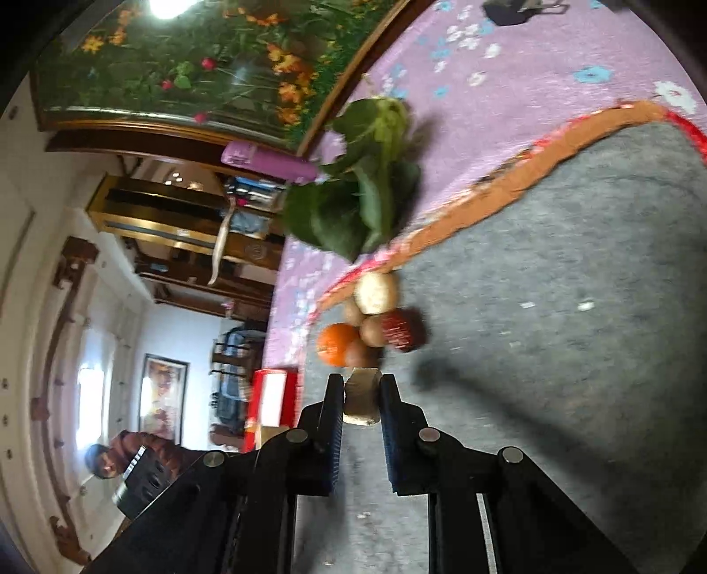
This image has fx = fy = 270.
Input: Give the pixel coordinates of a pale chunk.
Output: [363, 398]
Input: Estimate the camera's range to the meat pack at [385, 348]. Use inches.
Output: Not found.
